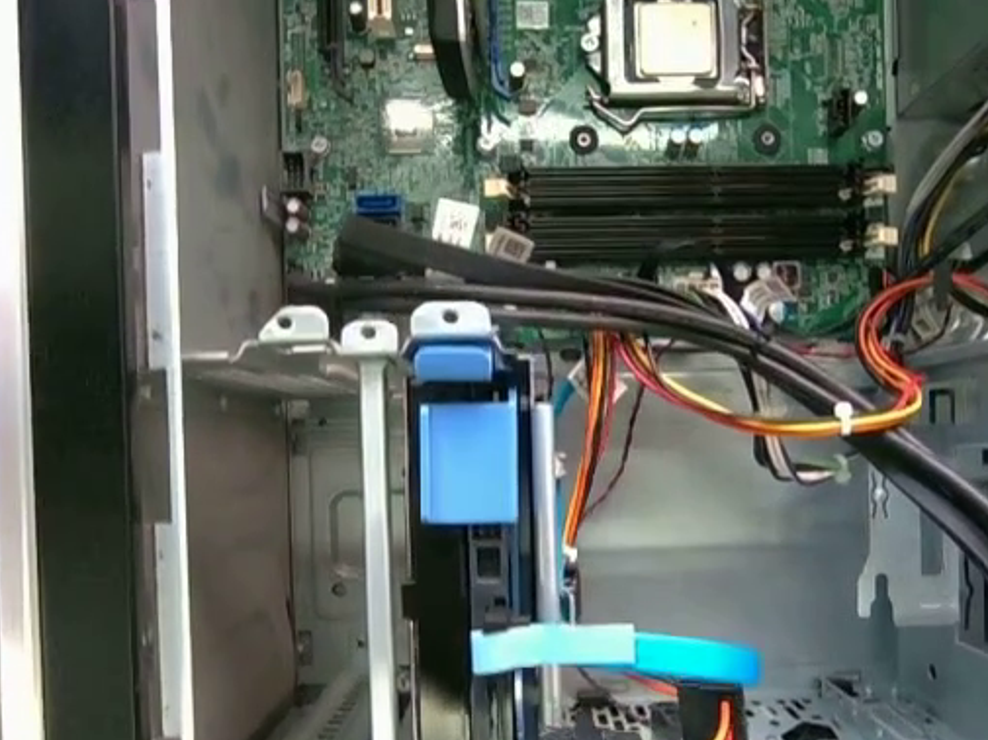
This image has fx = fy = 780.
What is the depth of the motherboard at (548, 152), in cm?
31.3
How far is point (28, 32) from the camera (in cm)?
14.8
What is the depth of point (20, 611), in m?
0.152
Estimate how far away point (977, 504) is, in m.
0.214
